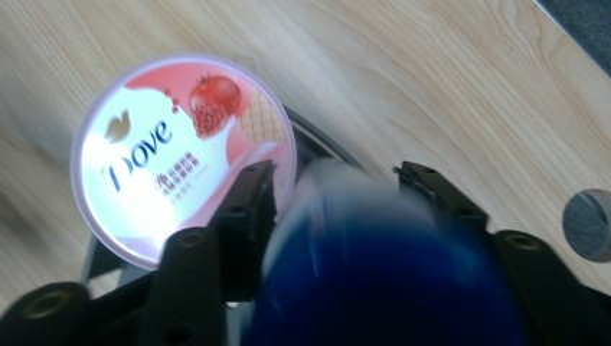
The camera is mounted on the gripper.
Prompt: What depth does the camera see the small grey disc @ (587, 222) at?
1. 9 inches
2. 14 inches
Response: 1

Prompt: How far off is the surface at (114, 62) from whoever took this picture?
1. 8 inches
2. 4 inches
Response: 1

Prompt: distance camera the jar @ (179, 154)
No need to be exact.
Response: 5 inches

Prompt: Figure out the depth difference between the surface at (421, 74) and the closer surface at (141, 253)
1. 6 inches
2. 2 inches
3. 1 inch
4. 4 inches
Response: 4

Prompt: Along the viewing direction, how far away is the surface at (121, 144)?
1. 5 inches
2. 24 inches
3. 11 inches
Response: 1

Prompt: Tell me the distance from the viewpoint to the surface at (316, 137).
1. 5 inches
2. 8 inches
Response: 2

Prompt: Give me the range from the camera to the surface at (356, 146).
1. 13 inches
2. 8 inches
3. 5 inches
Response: 2

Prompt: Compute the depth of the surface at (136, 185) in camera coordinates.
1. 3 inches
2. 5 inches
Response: 2

